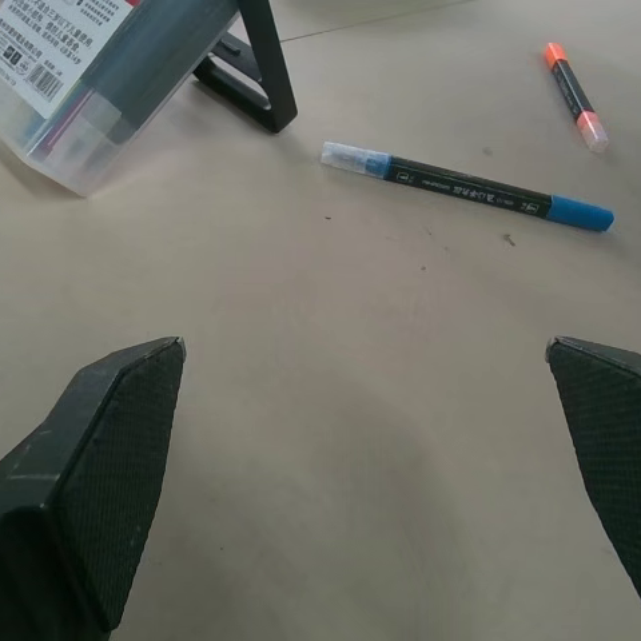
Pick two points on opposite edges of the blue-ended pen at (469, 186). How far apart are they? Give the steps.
Physical size ~ 14.3 cm
Opposite edges: (324, 151), (612, 222)
Apparent size = sqrt((612 - 324)**2 + (222 - 151)**2) = 297 px
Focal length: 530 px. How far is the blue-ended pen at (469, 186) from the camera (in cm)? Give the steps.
Depth = focal length * physical size / apparent size = 530 * 14.3 / 297 = 25.5 cm
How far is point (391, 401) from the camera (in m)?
0.164
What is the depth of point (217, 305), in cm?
18.1
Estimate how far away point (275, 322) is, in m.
0.179
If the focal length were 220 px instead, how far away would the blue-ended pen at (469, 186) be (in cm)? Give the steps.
Depth = focal length * physical size / apparent size = 220 * 14.3 / 297 = 10.6 cm
